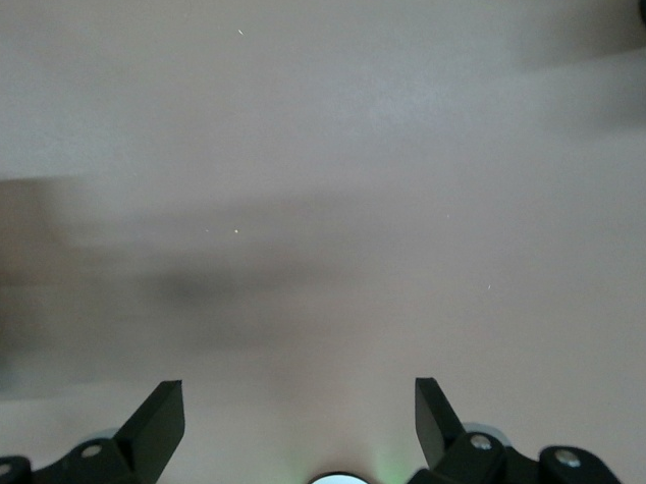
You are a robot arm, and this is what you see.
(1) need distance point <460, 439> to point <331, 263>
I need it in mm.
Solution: 493 mm
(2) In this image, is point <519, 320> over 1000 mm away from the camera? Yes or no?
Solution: no
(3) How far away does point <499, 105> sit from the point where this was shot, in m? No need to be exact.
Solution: 0.53 m
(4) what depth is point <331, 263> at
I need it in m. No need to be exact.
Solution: 0.60 m
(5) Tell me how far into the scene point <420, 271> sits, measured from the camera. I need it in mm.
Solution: 596 mm
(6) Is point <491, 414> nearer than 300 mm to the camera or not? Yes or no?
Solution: no
